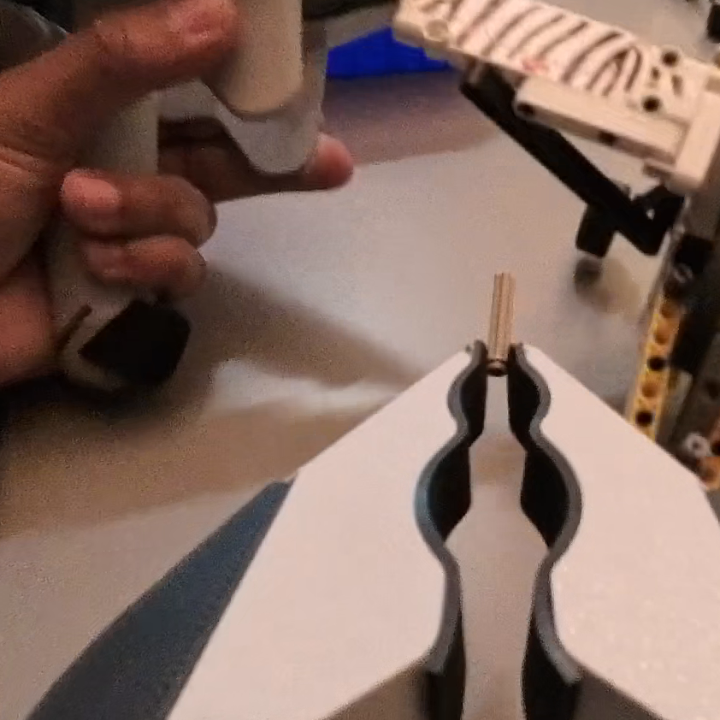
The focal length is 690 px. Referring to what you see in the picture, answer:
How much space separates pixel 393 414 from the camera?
11.1 centimetres

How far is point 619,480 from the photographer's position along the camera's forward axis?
89mm

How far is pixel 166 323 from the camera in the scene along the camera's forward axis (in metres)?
0.225

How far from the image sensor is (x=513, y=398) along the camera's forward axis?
0.413 ft

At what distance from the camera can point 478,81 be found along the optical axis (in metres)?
0.197

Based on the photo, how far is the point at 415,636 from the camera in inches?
2.81

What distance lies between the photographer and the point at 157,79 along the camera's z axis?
20.3 cm
